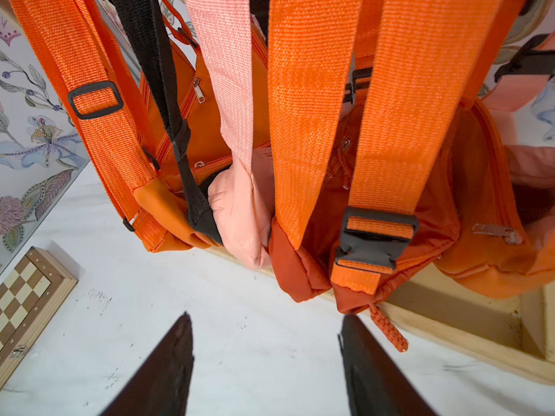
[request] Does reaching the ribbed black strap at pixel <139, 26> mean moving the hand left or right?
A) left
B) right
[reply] A
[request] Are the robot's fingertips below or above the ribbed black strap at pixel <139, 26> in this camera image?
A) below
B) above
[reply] A
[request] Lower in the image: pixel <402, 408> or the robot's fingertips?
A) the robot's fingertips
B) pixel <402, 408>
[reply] B
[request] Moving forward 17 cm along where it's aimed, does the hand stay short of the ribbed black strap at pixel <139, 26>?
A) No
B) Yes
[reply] A
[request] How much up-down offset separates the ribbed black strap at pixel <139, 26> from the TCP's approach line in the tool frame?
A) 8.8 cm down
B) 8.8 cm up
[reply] B
